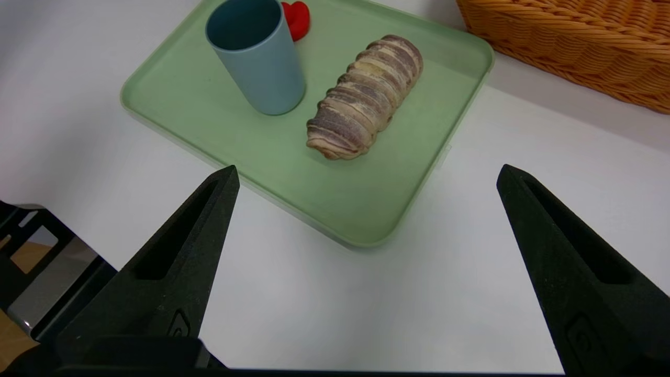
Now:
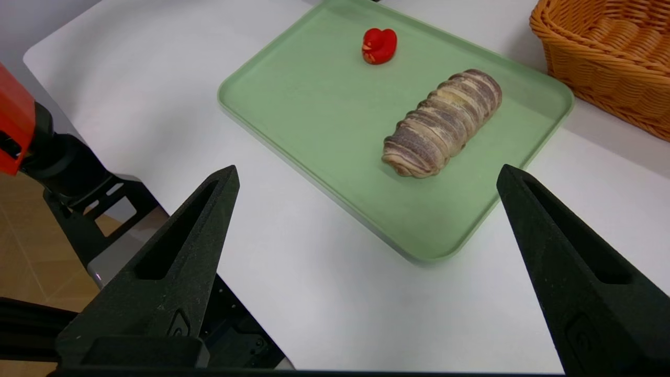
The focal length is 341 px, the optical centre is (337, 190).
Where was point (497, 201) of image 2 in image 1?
[430, 171]
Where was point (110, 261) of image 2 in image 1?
[34, 301]
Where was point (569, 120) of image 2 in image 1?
[490, 76]
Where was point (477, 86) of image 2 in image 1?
[394, 53]
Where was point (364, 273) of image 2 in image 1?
[303, 270]
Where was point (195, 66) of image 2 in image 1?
[92, 69]
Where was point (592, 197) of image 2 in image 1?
[521, 153]
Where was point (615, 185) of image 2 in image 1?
[541, 137]
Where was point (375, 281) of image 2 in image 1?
[316, 276]
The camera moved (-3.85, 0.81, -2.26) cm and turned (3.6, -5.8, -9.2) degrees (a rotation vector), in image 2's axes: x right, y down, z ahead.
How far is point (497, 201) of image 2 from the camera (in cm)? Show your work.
Match in image 1: (430, 171)
Lens distortion: small
Corrected for the turn = (430, 171) rotated by (-3.6, 5.8, 9.2) degrees = (468, 211)
Parallax in x = 468 − 497 = -29 px
Pixels from centre = 468 − 337 = 131 px
Depth = (focal length × move right − pixels from centre × move ahead) / parallax = (341 × (-3.85) − 131 × (-2.26)) / (-29) = (-1312.85 − (-296.06)) / (-29) = -1016.79 / (-29) = 35.1 cm
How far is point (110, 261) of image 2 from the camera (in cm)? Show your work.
Match in image 1: (34, 301)
Lens distortion: small
Corrected for the turn = (34, 301) rotated by (-3.6, 5.8, 9.2) degrees = (72, 270)
Parallax in x = 72 − 110 = -38 px
Pixels from centre = 72 − 337 = -265 px
Depth = (focal length × move right − pixels from centre × move ahead) / parallax = (341 × (-3.85) − (-265) × (-2.26)) / (-38) = (-1312.85 − 598.9) / (-38) = -1911.75 / (-38) = 50.3 cm
